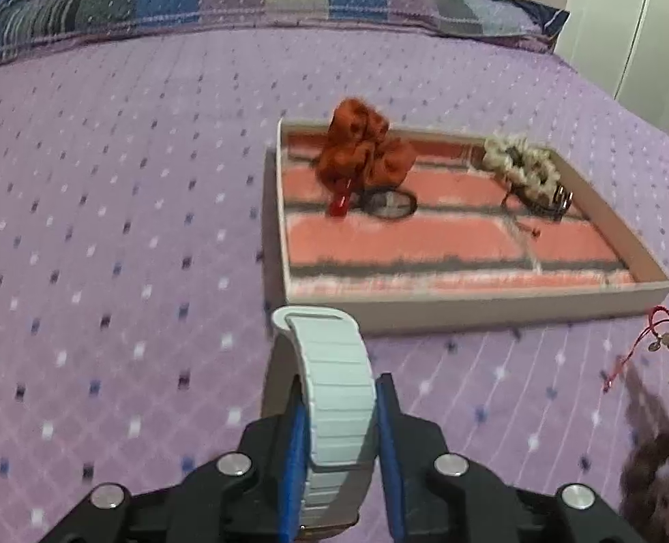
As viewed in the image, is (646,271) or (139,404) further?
(646,271)

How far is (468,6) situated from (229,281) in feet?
4.142

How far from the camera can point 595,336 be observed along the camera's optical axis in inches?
10.58

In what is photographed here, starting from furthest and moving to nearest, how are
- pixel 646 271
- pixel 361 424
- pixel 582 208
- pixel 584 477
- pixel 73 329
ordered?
pixel 582 208
pixel 646 271
pixel 73 329
pixel 584 477
pixel 361 424

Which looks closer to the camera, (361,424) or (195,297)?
(361,424)

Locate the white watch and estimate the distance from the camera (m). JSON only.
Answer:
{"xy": [336, 407], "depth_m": 0.102}

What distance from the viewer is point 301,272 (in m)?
0.288

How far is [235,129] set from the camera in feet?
1.441

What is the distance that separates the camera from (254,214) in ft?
1.084

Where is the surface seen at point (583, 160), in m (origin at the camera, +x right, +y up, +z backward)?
(0.358, 0.161, -0.515)

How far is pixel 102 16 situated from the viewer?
2.527 feet

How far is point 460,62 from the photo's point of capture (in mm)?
817

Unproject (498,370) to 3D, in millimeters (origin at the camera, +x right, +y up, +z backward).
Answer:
(100, -60, -239)

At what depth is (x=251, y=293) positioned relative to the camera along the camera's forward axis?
26.8 centimetres

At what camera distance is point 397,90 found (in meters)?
0.600

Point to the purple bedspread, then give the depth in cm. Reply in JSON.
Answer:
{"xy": [33, 271], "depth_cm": 25.9}

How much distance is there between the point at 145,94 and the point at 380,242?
428mm

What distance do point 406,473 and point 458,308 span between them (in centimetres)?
18.4

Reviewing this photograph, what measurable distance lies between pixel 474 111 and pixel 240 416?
55.9 centimetres
